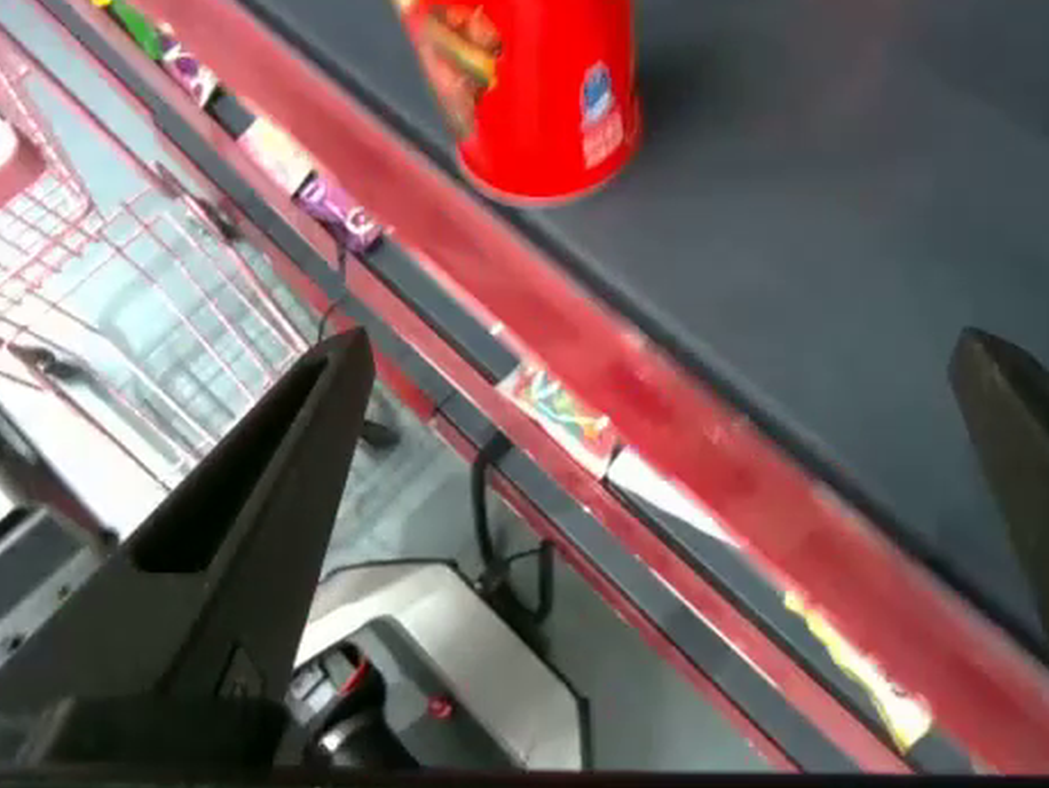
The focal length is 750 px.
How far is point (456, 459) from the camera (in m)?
1.156
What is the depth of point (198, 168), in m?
1.320
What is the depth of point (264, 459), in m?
0.095
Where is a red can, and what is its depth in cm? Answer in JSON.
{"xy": [518, 28], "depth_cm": 18.4}
